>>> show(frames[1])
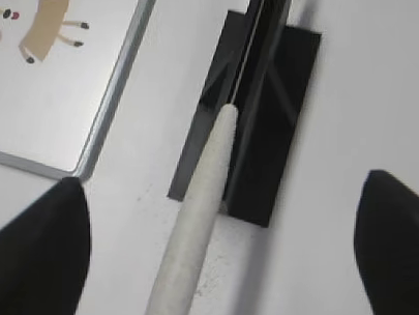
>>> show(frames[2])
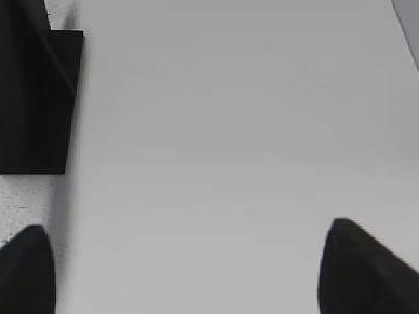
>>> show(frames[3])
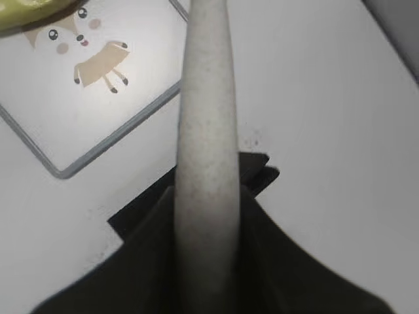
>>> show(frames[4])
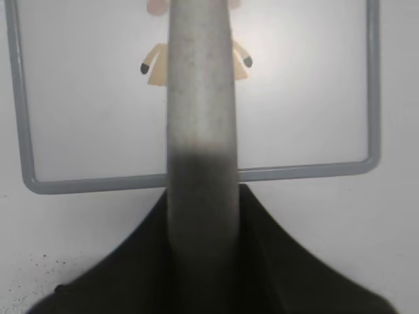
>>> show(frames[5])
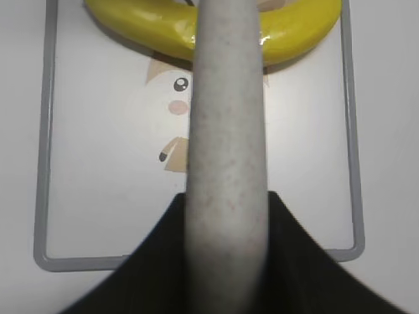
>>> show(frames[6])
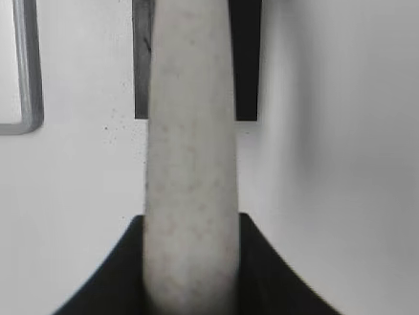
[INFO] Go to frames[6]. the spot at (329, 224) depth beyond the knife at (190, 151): 22.3 cm
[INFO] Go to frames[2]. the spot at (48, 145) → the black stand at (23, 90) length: 4.7 cm
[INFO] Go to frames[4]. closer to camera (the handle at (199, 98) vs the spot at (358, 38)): The handle at (199, 98)
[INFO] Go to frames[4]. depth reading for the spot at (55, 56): 20.0 cm
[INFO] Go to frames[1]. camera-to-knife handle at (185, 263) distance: 22.9 cm
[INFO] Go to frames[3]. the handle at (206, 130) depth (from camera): 9.4 cm
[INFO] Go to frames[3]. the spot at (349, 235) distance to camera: 39.9 cm
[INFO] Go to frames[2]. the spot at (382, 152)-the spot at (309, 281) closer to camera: The spot at (309, 281)
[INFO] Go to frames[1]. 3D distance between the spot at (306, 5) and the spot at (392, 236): 33.1 cm
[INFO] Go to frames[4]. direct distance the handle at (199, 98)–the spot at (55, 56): 14.8 cm
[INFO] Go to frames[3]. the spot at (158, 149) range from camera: 36.3 cm
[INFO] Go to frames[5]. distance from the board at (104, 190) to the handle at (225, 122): 20.9 cm
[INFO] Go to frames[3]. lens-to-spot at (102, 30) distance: 34.9 cm
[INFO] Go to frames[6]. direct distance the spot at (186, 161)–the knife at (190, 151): 0.2 cm
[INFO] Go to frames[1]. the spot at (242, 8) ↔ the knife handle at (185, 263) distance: 24.4 cm
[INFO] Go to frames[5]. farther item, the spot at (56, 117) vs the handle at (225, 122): The spot at (56, 117)
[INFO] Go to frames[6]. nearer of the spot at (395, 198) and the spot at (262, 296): The spot at (262, 296)
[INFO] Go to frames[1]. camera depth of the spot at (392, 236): 10.2 cm
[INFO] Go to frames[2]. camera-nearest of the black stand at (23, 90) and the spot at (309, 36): The black stand at (23, 90)
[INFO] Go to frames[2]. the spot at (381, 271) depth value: 9.4 cm
